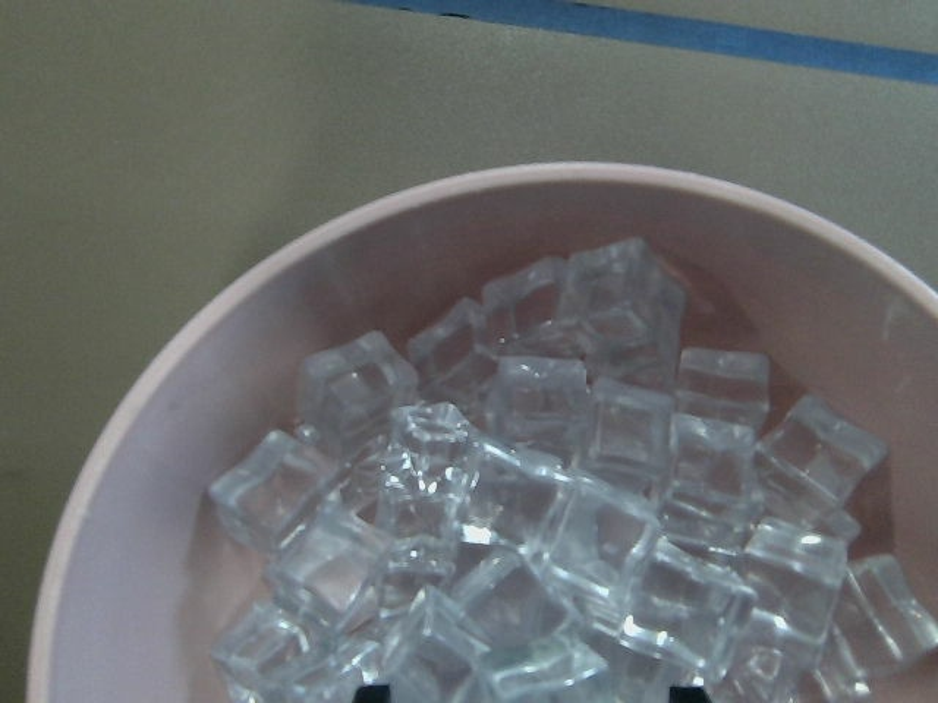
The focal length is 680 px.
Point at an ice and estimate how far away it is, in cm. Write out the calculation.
Pixel: (266, 497)
Opposite edges: (228, 533), (314, 447)
Apparent size = sqrt((314 - 228)^2 + (533 - 447)^2) = 122 px
Real size ≈ 2.9 cm
Distance from the camera = focal length * real size / apparent size = 680 * 2.9 / 122 = 16.2 cm
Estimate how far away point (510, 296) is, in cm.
16.9
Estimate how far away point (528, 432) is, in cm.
16.9
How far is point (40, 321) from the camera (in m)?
0.218
